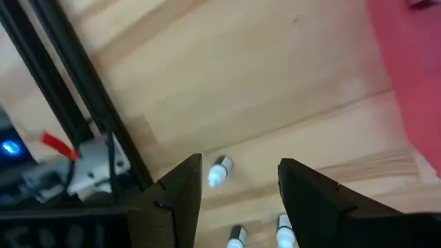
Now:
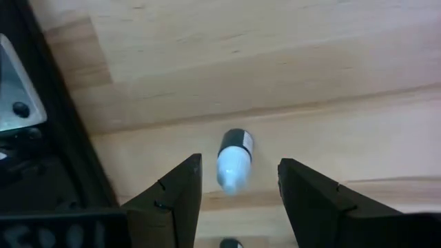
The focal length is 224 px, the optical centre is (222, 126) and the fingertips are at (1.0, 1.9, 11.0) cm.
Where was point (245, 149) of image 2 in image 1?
[224, 167]
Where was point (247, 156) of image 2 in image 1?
[225, 171]
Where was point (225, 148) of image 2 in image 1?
[212, 167]
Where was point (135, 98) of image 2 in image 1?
[169, 149]
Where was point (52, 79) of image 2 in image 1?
[130, 146]
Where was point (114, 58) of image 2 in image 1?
[157, 131]
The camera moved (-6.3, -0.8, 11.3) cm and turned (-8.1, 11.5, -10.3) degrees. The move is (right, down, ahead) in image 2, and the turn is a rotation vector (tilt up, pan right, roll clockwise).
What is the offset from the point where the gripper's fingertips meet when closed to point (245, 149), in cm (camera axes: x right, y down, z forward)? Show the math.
In image 1: (224, 167)
Lens distortion: small
Corrected for the turn = (224, 167) rotated by (8.1, -11.5, 10.3) degrees = (174, 131)
Shift in x = 174 - 245 = -71 px
Pixels from centre = 174 - 222 = -48 px
Depth = (focal length · move right - pixels from centre · move ahead) / shift = (224 · (-6.3) - (-48) · 11.3) / (-71) = (-1411.2 - (-542.4)) / (-71) = -868.8 / (-71) = 12.2 cm
Right of the camera = (x - centre x) · depth / focal length = (245 - 222) · 12.2 / 224 = 1.3 cm
Down from the camera = (y - centre y) · depth / focal length = (149 - 126) · 12.2 / 224 = 1.3 cm
Offset = (right, down, depth) - fingertips = (1.3, 1.3, 12.2) - (1.0, 1.9, 11.0) = (0.3, -0.6, 1.2) cm
Between the fingers? maybe
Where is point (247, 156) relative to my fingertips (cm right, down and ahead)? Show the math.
In image 1: (225, 171)
Lens distortion: small
Corrected for the turn = (225, 171) rotated by (8.1, -11.5, 10.3) degrees = (175, 135)
Shift in x = 175 - 247 = -72 px
Pixels from centre = 175 - 222 = -47 px
Depth = (focal length · move right - pixels from centre · move ahead) / shift = (224 · (-6.3) - (-47) · 11.3) / (-72) = (-1411.2 - (-531.1)) / (-72) = -880.1 / (-72) = 12.2 cm
Right of the camera = (x - centre x) · depth / focal length = (247 - 222) · 12.2 / 224 = 1.4 cm
Down from the camera = (y - centre y) · depth / focal length = (156 - 126) · 12.2 / 224 = 1.6 cm
Offset = (right, down, depth) - fingertips = (1.4, 1.6, 12.2) - (1.0, 1.9, 11.0) = (0.4, -0.3, 1.2) cm
Between the fingers? maybe
